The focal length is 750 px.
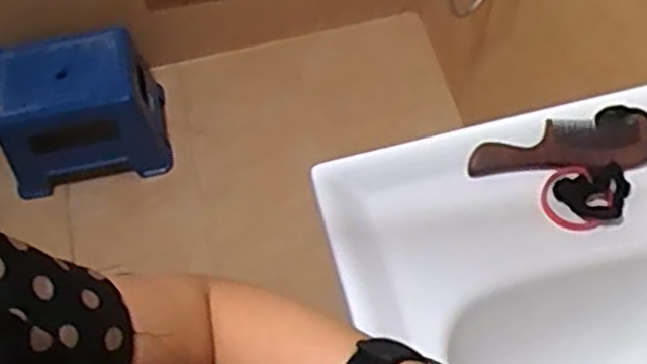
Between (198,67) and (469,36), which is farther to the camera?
(198,67)

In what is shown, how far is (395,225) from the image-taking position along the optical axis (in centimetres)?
73.7

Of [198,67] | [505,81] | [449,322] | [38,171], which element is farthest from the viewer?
[198,67]

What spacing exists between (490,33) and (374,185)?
2.724 ft

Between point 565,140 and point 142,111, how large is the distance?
109.1 cm

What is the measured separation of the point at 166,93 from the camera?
1845 millimetres

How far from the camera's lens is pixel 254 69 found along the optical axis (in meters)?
1.84

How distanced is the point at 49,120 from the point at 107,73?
6.14 inches

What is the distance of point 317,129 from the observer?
5.765ft

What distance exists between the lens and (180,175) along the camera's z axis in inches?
68.39

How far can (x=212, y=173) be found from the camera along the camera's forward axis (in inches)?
68.47

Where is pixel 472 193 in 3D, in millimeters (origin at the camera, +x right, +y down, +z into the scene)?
(150, 12, 759)

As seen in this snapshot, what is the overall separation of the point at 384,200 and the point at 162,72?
4.083ft

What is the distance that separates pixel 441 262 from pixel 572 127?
199 mm

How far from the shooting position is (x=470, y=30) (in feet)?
5.03

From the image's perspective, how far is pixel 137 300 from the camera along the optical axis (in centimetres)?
36.2

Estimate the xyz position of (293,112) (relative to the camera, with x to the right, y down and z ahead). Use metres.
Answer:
(-0.070, -0.163, 1.770)

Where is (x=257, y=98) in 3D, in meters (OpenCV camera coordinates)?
(-0.158, -0.199, 1.791)

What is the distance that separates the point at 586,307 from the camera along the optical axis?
28.03 inches

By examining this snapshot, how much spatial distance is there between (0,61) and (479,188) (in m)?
1.21

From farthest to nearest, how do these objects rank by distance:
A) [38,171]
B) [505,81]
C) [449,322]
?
[38,171] > [505,81] > [449,322]

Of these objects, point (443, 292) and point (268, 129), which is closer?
point (443, 292)

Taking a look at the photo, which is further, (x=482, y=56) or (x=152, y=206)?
(x=152, y=206)
